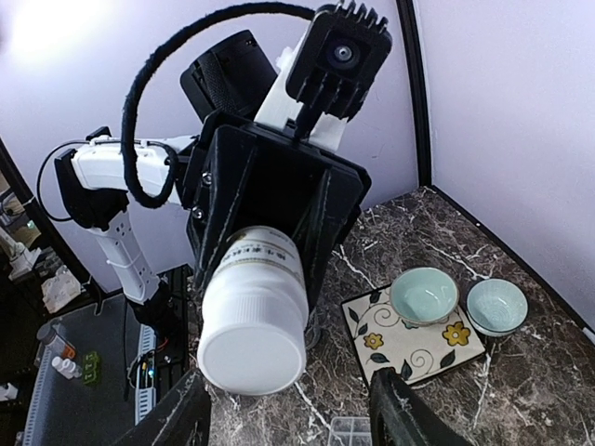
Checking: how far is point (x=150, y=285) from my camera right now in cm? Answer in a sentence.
That's 54.9 centimetres.
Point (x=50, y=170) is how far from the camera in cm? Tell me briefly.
Approximately 60.9 centimetres.
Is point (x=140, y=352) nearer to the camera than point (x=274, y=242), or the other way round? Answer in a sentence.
The nearer one is point (x=274, y=242).
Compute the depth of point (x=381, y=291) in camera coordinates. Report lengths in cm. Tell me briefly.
Roughly 59.0 centimetres.
